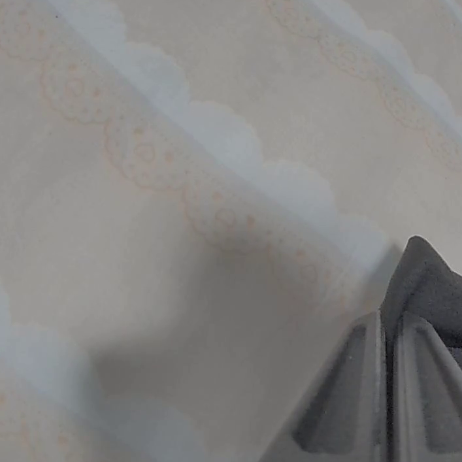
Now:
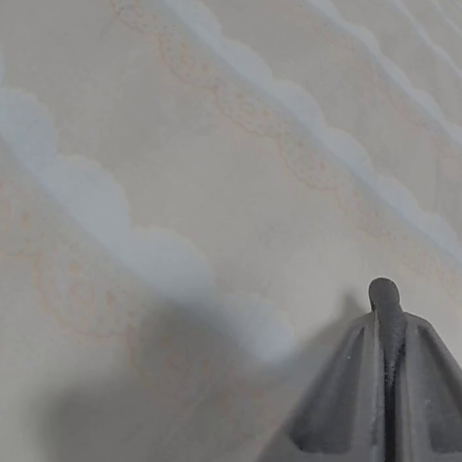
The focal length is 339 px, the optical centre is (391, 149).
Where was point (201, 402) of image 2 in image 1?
[326, 306]
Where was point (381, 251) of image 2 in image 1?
[461, 185]
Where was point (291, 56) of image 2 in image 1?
[378, 7]
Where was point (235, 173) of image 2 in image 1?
[344, 114]
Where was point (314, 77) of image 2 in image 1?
[400, 27]
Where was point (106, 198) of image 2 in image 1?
[240, 138]
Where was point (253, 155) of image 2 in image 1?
[356, 98]
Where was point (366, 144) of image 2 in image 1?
[447, 89]
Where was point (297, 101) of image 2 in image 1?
[388, 49]
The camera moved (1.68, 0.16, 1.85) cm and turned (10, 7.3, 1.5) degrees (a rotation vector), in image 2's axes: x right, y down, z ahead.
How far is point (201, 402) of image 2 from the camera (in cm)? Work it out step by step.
In image 1: (326, 306)
Lens distortion: too large to triangulate
Depth by eye ≈ 6.4 cm
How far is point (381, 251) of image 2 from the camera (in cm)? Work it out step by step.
In image 1: (461, 185)
Lens distortion: small
With the camera's turn undone = (461, 185) rotated by (-10, -7.3, -1.5) degrees = (420, 244)
Parallax in x = 420 - 381 = 39 px
Pixels from centre = 420 - 391 = 29 px
Depth = (focal length × move right - pixels from centre × move ahead) / parallax = (339 × 1.68 - 29 × 1.85) / 39 = (569.52 - 53.65) / 39 = 515.87 / 39 = 13.2 cm
